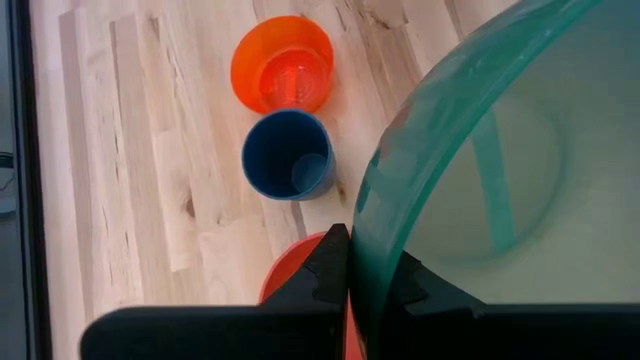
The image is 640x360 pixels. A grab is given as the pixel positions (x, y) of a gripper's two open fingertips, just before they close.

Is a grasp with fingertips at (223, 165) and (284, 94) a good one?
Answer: No

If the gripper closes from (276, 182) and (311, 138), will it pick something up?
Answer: No

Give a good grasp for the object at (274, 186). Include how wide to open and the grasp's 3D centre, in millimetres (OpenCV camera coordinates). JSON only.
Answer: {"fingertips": [[264, 199], [323, 121]], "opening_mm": 90, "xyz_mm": [-26, -21, 299]}

